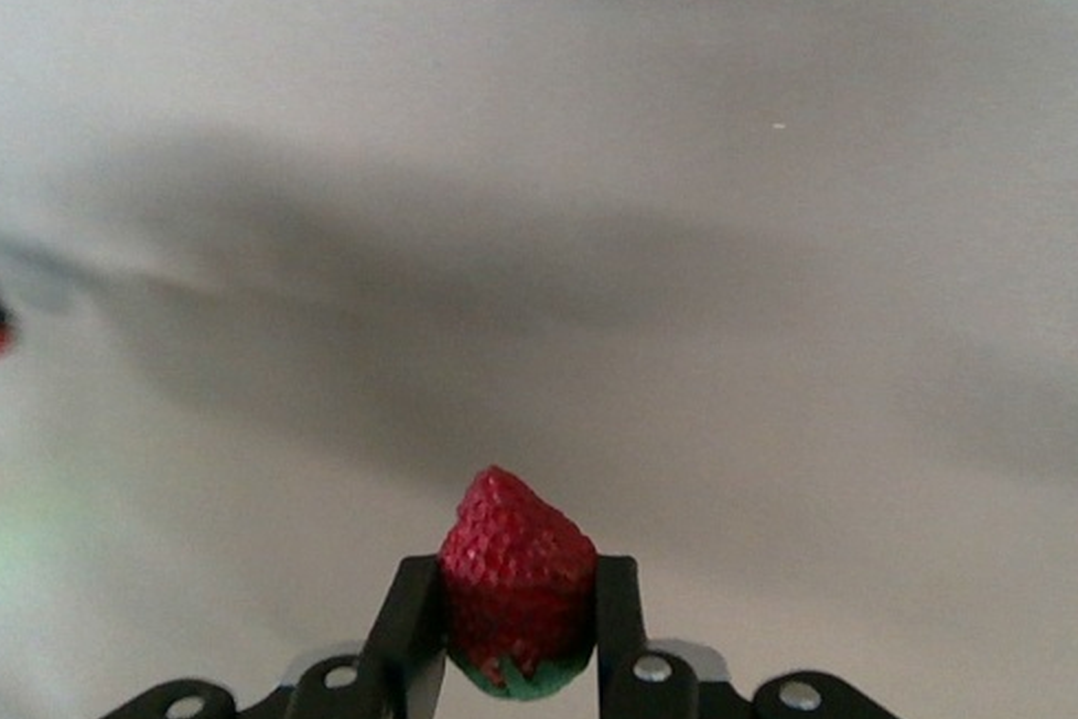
| distance camera to the strawberry near 516,563 | 0.148 metres. |
| object width the strawberry near 516,563 | 0.026 metres. |
| object length the strawberry near 516,563 | 0.037 metres. |
